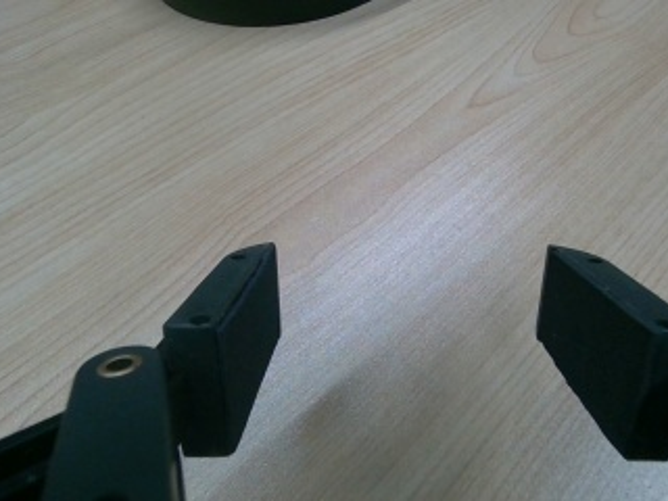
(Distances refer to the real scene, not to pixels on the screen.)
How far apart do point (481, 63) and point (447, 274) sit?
11.5 centimetres

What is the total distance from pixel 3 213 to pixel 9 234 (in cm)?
1.1

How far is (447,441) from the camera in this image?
0.367 feet

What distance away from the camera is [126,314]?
0.466 ft

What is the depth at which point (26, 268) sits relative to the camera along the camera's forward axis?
15.5 cm

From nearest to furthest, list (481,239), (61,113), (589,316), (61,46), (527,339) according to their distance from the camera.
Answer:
1. (589,316)
2. (527,339)
3. (481,239)
4. (61,113)
5. (61,46)

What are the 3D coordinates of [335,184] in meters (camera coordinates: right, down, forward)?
(0.001, -0.024, 0.165)

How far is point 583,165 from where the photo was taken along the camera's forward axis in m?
0.16

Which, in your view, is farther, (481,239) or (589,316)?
(481,239)

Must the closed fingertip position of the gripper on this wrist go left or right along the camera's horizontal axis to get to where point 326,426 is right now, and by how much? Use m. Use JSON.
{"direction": "left", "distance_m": 0.020}

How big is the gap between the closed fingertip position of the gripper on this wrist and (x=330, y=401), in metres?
0.04

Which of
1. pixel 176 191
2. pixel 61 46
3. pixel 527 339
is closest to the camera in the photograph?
pixel 527 339

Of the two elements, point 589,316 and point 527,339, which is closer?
point 589,316

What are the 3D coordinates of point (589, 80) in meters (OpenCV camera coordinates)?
(0.111, -0.074, 0.188)

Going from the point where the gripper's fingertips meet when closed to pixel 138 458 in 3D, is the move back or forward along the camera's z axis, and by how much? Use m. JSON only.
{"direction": "back", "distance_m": 0.061}

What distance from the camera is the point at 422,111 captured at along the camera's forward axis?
0.18 metres

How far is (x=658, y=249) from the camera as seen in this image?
5.40 inches

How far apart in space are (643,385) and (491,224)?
89mm

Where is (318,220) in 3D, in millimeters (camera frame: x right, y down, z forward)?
(-5, -10, 156)

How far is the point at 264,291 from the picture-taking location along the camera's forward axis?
3.61 inches

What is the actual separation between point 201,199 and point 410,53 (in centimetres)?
11.8

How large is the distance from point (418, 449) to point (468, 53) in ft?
0.57

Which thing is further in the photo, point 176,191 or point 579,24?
point 579,24

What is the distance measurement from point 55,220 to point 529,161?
0.17 meters

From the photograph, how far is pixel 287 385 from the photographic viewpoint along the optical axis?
4.90 inches

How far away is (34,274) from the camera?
0.15m

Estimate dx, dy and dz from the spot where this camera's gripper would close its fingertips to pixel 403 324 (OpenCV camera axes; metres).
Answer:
(0.002, 0.014, 0.019)
